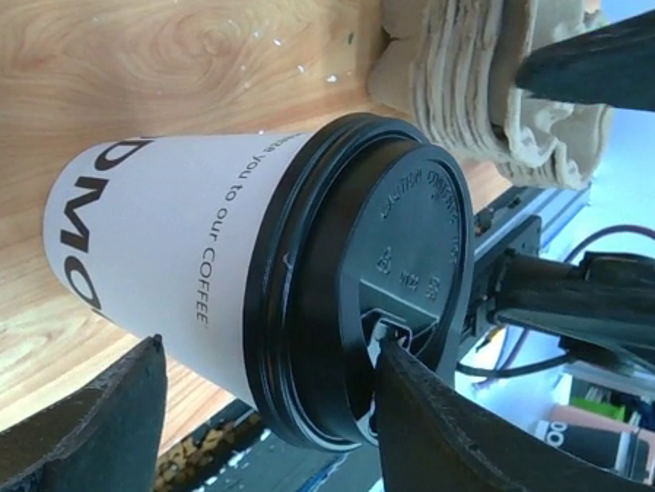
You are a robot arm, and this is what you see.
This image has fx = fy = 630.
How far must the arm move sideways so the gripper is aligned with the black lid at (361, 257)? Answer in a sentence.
The arm's lateral step to align the jaws with the black lid at (361, 257) is 0.8in right.
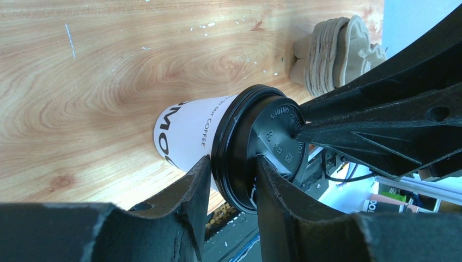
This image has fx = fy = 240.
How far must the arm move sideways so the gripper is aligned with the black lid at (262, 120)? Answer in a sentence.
The arm's lateral step to align the jaws with the black lid at (262, 120) is 0.7in right.
